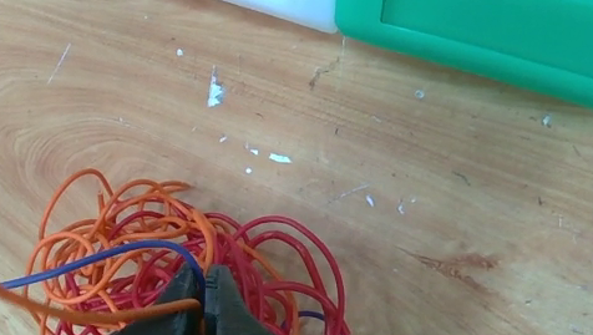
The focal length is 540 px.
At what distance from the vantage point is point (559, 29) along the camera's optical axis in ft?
0.47

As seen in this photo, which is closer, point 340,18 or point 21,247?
point 340,18

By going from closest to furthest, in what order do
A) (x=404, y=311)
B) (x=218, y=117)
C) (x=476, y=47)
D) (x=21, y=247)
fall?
(x=476, y=47)
(x=404, y=311)
(x=218, y=117)
(x=21, y=247)

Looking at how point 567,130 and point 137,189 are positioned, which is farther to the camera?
point 137,189

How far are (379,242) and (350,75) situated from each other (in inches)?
2.46

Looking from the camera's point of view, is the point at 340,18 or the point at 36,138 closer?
the point at 340,18

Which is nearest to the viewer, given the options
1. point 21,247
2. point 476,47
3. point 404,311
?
point 476,47

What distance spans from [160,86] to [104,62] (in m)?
0.04

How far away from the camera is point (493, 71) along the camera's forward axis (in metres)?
0.16

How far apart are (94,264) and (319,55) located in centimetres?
11.4

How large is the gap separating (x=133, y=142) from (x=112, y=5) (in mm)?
73

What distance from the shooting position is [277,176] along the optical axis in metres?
0.20

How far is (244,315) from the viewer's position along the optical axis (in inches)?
4.07

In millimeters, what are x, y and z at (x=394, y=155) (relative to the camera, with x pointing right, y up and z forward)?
(33, 4, 192)

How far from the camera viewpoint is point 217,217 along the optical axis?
20.7 cm

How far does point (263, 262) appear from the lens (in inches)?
7.50

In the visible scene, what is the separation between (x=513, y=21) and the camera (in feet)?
0.49

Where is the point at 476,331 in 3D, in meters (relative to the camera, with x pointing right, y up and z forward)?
(0.055, -0.051, 0.170)

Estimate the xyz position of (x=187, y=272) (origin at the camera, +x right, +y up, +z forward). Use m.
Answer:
(-0.028, -0.027, 0.135)

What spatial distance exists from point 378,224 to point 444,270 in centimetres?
2.6

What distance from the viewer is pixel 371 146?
0.20 meters

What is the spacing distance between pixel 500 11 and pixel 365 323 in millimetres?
102

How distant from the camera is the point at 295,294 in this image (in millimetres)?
191
